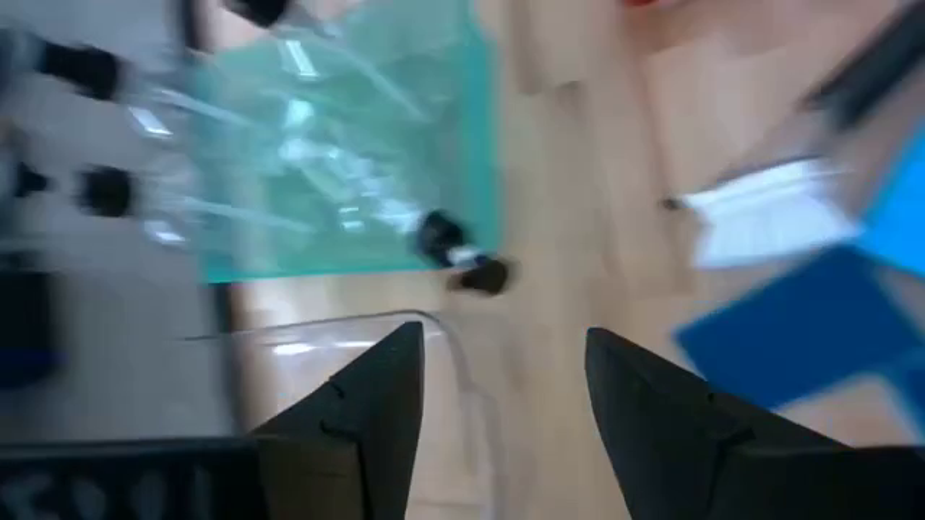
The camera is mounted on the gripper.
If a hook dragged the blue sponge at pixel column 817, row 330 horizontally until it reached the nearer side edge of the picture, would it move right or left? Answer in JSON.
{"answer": "right"}
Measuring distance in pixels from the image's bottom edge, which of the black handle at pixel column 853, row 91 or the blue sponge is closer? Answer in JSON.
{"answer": "the blue sponge"}
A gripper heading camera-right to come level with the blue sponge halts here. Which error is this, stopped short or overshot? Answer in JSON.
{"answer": "stopped short"}
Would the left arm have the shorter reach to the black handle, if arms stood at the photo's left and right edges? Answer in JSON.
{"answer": "no"}
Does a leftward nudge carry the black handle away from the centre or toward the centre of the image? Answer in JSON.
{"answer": "toward the centre"}
